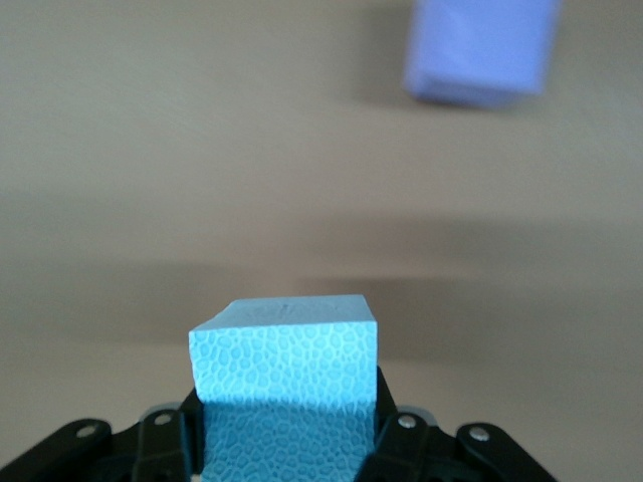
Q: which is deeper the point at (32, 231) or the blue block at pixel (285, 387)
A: point at (32, 231)
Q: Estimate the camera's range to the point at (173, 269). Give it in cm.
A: 27.9
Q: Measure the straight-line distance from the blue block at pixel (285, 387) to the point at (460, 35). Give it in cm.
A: 18.5
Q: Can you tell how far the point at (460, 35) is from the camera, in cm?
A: 19.4
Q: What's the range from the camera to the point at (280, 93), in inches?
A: 10.0
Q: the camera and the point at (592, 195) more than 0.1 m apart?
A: yep
